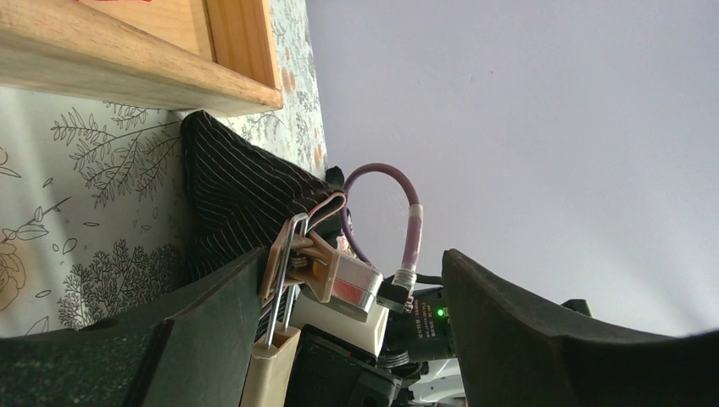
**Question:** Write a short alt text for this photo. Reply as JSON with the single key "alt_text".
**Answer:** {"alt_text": "Robot gripper view of a black striped cloth on a plant-patterned surface beside a wooden tray"}

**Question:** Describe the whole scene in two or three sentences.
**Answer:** A black cloth with thin light stripes lies on a surface covered in a plant-patterned print, next to a wooden box or tray. Dark gripper fingers show at the bottom edge, and beyond the cloth there is some equipment with a purple cable and a small green light. A plain pale wall fills the right side.

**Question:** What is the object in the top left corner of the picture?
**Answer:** A wooden box or tray

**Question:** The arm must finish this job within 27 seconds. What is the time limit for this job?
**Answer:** 27 seconds

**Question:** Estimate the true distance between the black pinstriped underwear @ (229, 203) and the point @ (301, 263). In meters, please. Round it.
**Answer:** Somewhere around 0.09 metres.

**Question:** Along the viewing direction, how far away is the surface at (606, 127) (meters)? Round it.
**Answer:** I'd say 0.80 metres.

